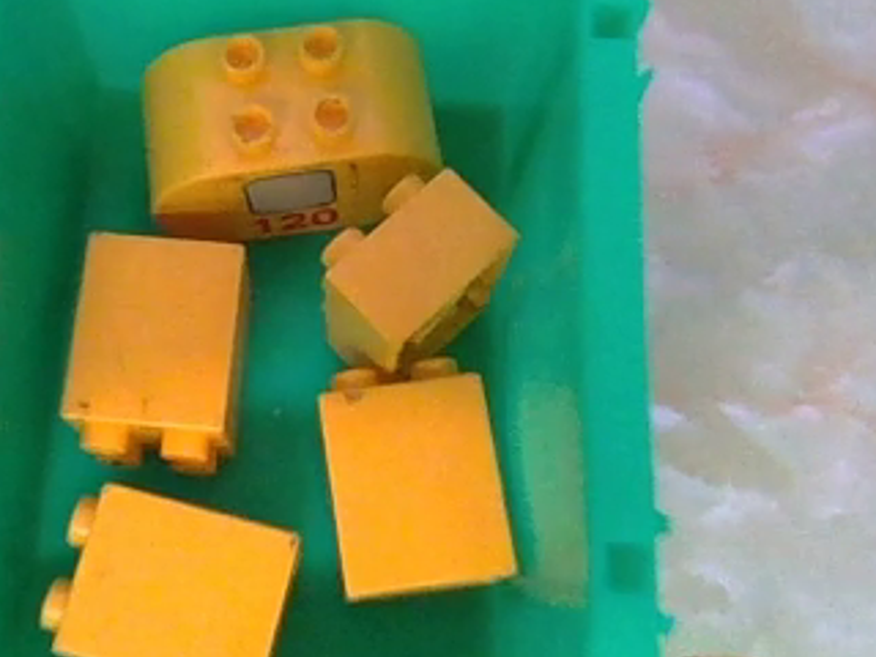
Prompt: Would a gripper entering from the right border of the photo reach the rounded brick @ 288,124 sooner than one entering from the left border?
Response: No.

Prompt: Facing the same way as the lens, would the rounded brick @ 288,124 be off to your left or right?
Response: Left.

